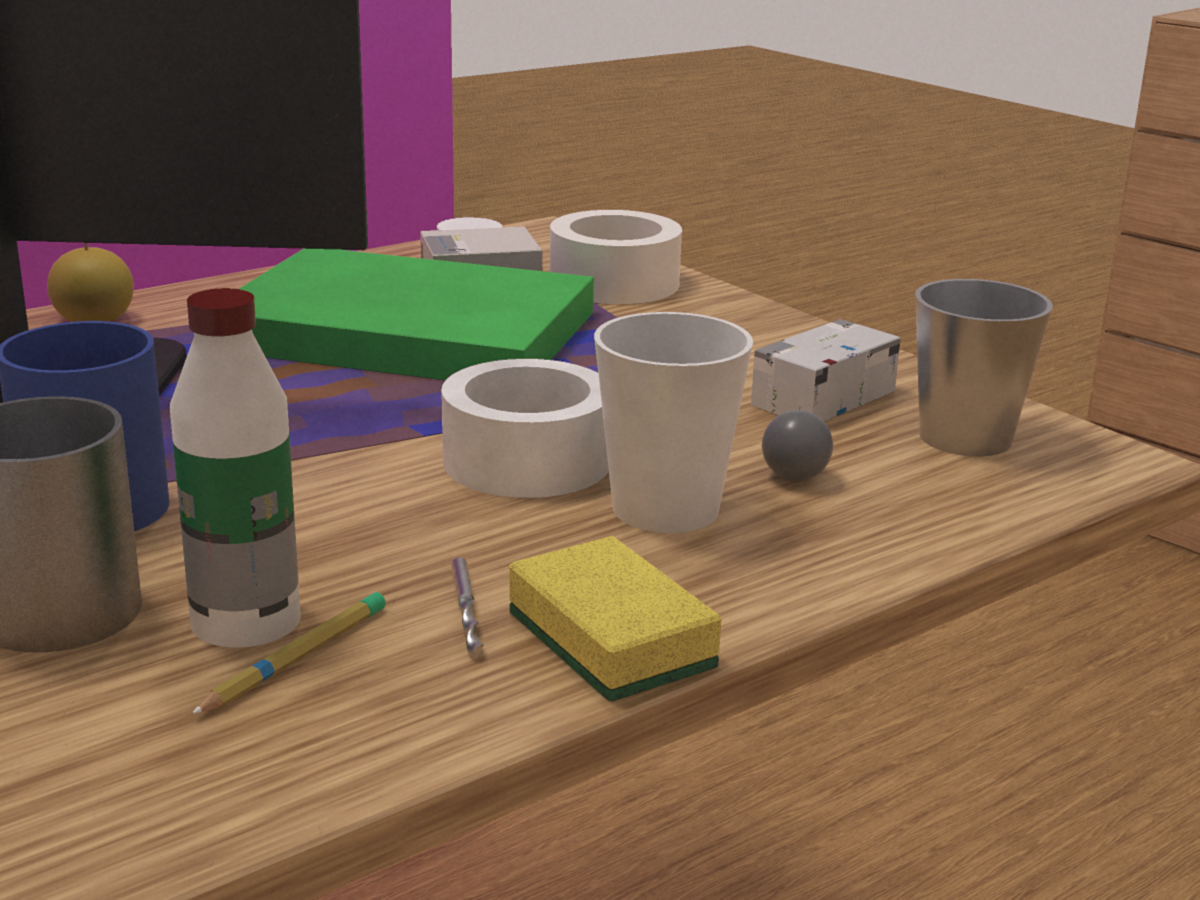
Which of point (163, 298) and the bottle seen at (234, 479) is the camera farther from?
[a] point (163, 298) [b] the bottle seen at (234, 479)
a
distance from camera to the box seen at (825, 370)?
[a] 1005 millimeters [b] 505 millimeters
a
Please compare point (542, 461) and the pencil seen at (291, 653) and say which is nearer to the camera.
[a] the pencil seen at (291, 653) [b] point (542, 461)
a
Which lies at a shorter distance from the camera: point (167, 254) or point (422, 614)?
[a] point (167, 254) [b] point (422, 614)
b
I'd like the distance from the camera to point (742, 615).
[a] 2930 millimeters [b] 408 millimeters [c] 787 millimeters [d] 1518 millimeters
c
